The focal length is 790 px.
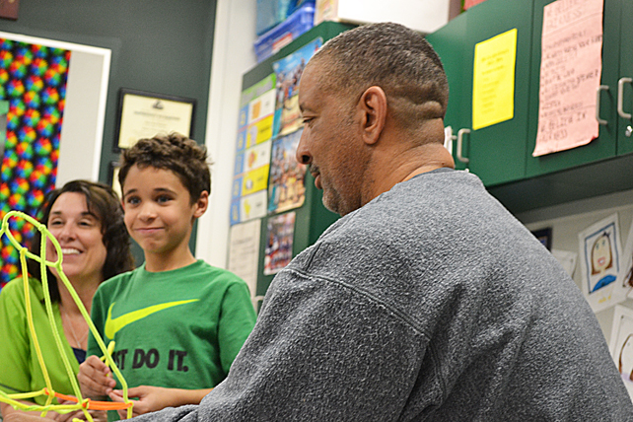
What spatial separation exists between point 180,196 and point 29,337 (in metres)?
0.44

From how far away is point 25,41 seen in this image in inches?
116

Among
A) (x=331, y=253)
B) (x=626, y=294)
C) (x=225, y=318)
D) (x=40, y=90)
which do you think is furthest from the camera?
(x=40, y=90)

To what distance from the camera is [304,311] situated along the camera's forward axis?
69 centimetres

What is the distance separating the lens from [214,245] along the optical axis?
3.14 m

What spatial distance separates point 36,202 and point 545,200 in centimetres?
175

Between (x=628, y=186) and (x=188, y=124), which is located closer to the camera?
(x=628, y=186)

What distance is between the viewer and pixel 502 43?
213 cm

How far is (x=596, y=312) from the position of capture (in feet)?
7.07

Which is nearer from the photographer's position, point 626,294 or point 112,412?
point 112,412

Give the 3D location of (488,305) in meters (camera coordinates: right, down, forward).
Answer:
(0.15, 0.08, 0.71)

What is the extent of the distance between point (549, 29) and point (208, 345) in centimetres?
119

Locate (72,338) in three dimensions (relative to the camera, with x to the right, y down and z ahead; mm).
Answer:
(-512, 268, 1659)

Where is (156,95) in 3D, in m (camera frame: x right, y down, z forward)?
(-0.63, -0.46, 3.11)

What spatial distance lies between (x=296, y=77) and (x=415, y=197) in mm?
2005

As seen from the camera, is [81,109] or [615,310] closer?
[615,310]

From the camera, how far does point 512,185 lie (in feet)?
6.99

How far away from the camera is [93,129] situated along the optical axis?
297 centimetres

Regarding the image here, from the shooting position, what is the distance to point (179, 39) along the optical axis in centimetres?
319

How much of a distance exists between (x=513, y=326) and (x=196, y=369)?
0.77 m

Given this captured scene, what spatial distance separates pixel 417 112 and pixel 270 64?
6.90ft

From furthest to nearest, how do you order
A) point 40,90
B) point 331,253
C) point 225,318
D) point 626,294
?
point 40,90
point 626,294
point 225,318
point 331,253

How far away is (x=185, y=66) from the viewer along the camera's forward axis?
126 inches
